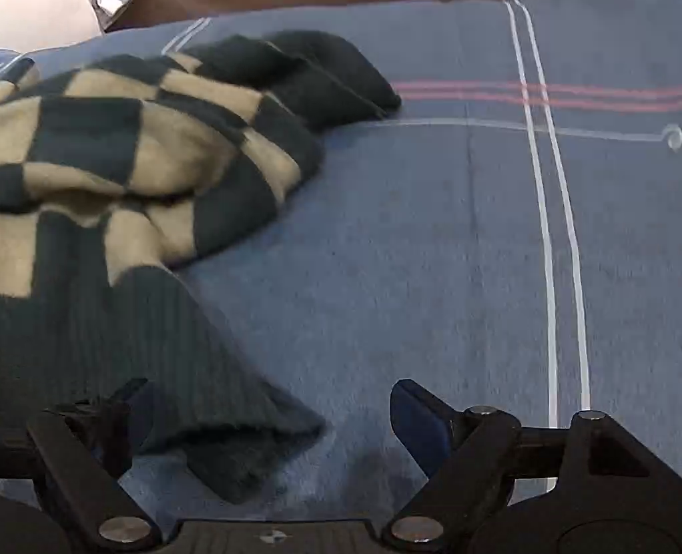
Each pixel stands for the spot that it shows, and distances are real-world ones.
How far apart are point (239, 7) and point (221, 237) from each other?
1.014 metres

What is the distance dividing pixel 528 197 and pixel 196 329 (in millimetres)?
170

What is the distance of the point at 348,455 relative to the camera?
0.565ft

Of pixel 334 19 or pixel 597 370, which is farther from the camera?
pixel 334 19

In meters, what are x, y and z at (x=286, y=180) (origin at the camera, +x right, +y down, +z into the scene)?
(-0.027, -0.049, 0.246)

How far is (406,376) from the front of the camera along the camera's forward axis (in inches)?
7.45

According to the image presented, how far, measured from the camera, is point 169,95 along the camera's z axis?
0.740 feet

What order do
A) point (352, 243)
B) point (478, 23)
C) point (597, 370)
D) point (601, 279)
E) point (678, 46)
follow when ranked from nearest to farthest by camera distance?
point (597, 370) < point (601, 279) < point (352, 243) < point (678, 46) < point (478, 23)

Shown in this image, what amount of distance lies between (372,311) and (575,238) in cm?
10.4

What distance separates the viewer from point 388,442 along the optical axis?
174 millimetres

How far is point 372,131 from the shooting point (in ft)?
0.937

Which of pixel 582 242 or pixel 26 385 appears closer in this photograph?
pixel 26 385

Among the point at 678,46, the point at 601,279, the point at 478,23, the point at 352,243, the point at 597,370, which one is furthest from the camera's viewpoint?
the point at 478,23

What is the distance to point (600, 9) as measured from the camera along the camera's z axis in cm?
34.9

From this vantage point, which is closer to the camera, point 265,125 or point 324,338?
point 324,338

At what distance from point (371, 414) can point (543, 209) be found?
131 millimetres

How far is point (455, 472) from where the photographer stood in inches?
2.88

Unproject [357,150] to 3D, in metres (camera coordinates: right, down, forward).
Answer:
(0.010, -0.072, 0.276)

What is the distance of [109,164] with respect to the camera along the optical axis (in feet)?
0.673

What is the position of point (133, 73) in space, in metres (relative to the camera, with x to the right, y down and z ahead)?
(-0.106, -0.107, 0.228)

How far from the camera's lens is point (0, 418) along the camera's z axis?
0.581ft

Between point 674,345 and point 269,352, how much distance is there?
17.5cm

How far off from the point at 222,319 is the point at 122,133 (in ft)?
0.329
